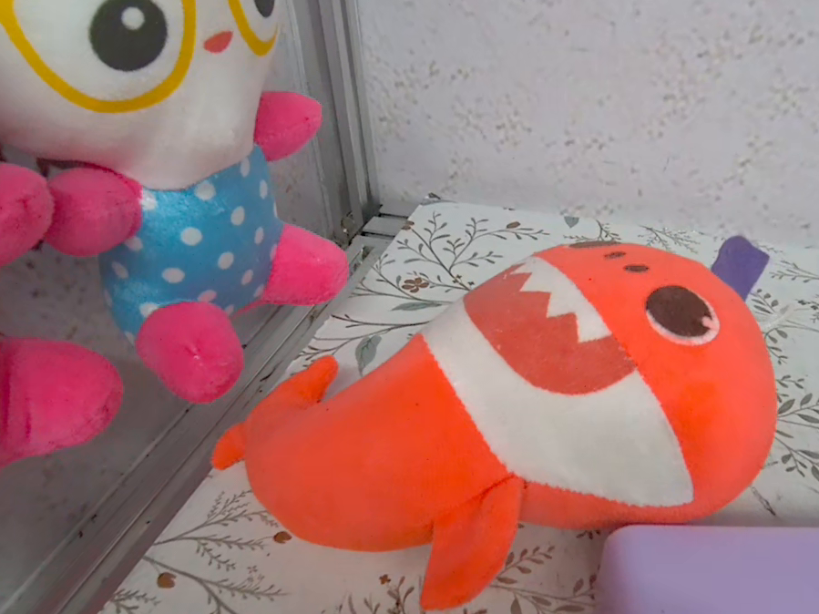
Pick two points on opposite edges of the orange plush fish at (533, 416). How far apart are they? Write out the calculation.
Physical size ≈ 16.0 cm
Opposite edges: (271, 513), (761, 332)
Size in the image = sqrt((761 - 271)^2 + (513 - 332)^2) = 522 px
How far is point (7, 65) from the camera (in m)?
0.158
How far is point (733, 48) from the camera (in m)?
0.353
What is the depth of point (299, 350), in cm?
32.3
